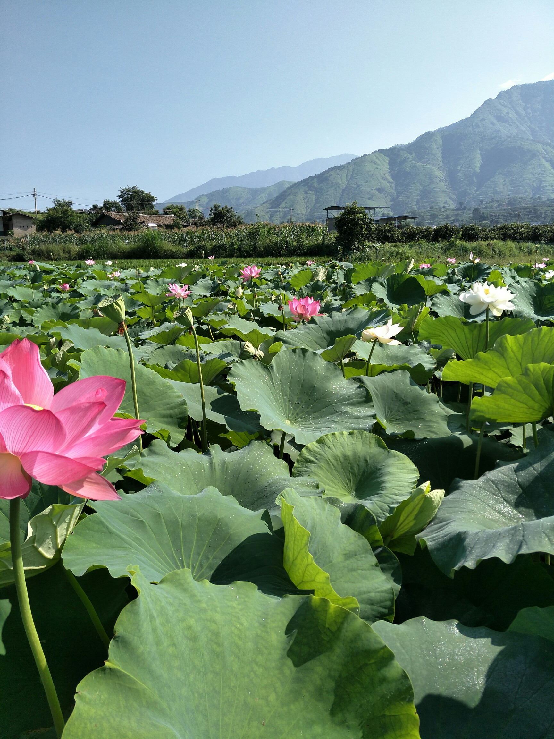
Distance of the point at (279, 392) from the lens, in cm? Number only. 150.7
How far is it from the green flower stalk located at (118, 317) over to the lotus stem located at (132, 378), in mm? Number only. 173
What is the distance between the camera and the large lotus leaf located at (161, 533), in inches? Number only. 53.0
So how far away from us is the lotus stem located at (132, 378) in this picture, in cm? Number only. 144.5
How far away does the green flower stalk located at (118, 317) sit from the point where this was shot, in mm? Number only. 1468
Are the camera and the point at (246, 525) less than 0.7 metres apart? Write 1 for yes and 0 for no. 0
